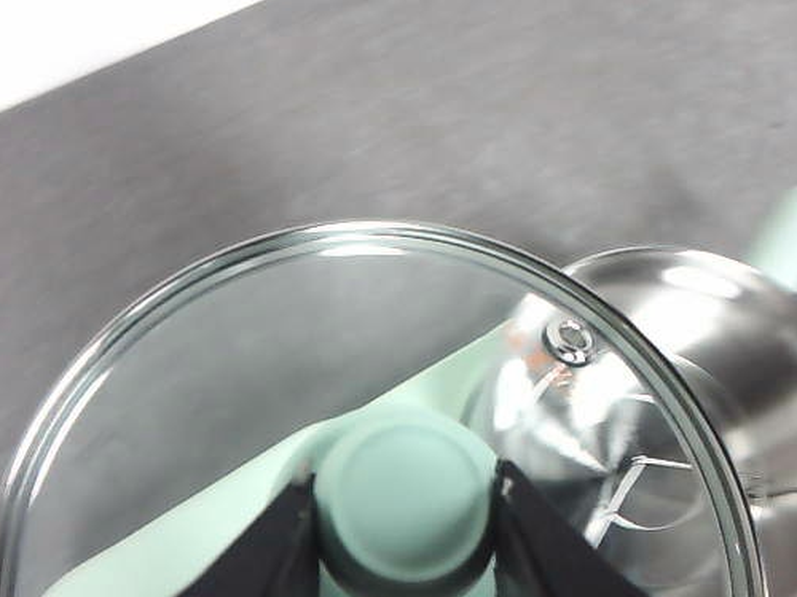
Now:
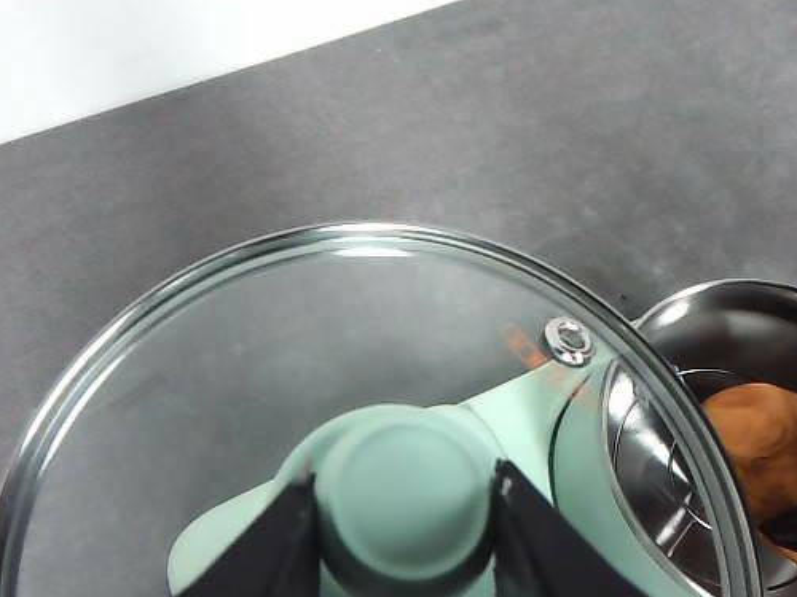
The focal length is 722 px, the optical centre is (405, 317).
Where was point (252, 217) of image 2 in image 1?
[121, 232]
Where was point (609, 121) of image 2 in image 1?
[505, 84]
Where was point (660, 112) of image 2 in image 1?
[559, 68]
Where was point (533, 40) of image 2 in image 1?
[416, 5]
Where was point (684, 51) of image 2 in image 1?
[579, 0]
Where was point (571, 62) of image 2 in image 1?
[459, 25]
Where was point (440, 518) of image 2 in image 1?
moved
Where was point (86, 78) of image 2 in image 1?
out of view
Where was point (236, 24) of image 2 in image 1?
[78, 21]
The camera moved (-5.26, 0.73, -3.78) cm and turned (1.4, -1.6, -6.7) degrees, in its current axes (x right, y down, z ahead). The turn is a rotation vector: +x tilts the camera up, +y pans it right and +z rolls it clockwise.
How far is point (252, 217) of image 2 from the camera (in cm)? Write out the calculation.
In image 1: (121, 232)
Lens distortion: small
Without the rotation = (121, 232) rotated by (-1.4, 1.6, 6.7) degrees = (155, 220)
Shift in x = 155 − 252 = -97 px
Pixels from centre = 155 − 405 = -250 px
Depth = (focal length × move right − pixels from centre × move ahead) / shift = (722 × (-5.26) − (-250) × (-3.78)) / (-97) = (-3797.72 − 945) / (-97) = -4742.72 / (-97) = 48.9 cm
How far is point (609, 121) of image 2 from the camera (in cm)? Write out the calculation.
In image 1: (505, 84)
Lens distortion: small
Without the rotation = (505, 84) rotated by (-1.4, 1.6, 6.7) degrees = (550, 117)
Shift in x = 550 − 609 = -59 px
Pixels from centre = 550 − 405 = 145 px
Depth = (focal length × move right − pixels from centre × move ahead) / shift = (722 × (-5.26) − 145 × (-3.78)) / (-59) = (-3797.72 − (-548.1)) / (-59) = -3249.62 / (-59) = 55.1 cm
